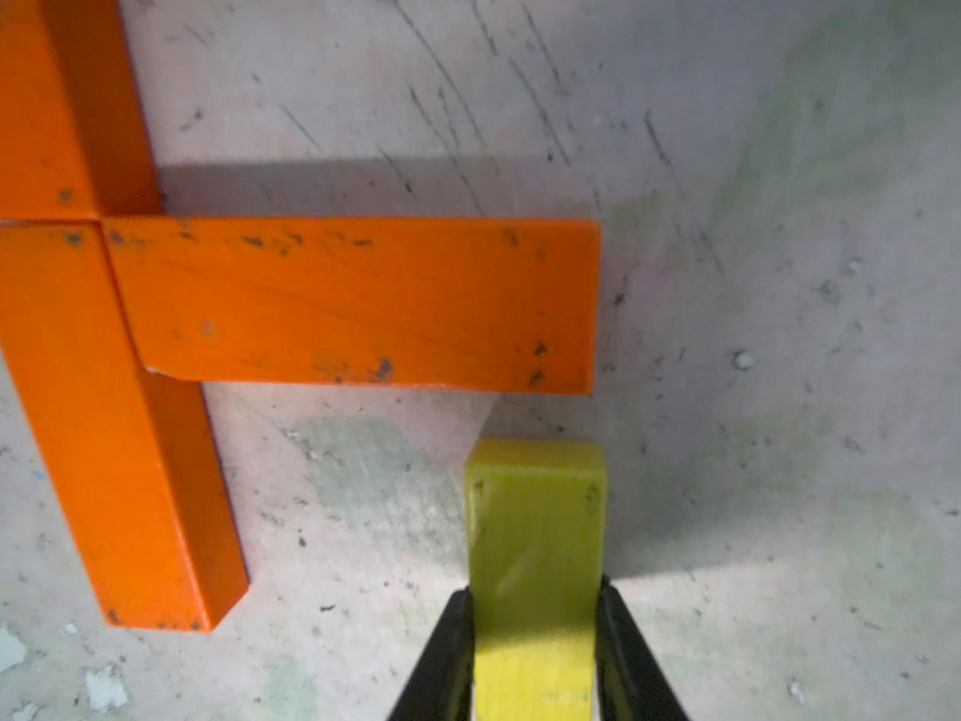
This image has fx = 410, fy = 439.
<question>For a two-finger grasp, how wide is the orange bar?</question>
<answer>29 mm</answer>
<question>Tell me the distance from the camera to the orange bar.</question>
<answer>75 mm</answer>
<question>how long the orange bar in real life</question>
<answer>91 mm</answer>
